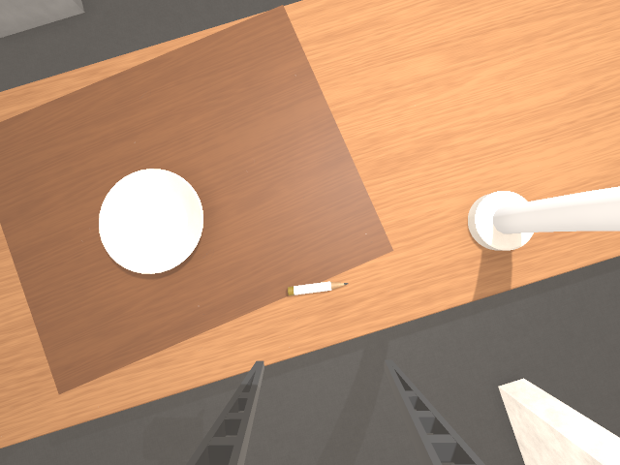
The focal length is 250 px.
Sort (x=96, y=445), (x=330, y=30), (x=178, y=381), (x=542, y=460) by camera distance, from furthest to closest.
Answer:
(x=96, y=445) → (x=542, y=460) → (x=330, y=30) → (x=178, y=381)

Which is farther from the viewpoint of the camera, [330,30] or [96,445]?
[96,445]

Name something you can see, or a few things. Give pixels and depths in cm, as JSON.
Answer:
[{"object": "plate", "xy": [150, 221], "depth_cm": 39.2}, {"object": "marker", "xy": [314, 288], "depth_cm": 37.2}]

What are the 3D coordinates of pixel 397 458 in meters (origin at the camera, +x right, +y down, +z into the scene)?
(0.380, 0.980, 1.074)

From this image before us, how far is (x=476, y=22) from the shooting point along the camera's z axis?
410 millimetres

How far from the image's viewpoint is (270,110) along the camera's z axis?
0.41 m

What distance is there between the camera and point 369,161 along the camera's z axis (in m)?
0.40

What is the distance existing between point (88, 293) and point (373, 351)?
104.7cm

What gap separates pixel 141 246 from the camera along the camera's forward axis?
389 millimetres

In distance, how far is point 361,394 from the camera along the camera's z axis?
109.3 cm

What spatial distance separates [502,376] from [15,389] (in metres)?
1.53

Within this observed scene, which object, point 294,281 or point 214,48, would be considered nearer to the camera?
point 294,281

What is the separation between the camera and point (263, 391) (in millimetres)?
1100

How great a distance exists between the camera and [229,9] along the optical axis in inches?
47.92

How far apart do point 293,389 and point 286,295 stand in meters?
0.93

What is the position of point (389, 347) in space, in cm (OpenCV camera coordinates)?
(35.6, 51.1, 110.4)

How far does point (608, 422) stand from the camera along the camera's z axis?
3.514 ft

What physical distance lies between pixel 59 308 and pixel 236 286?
281mm
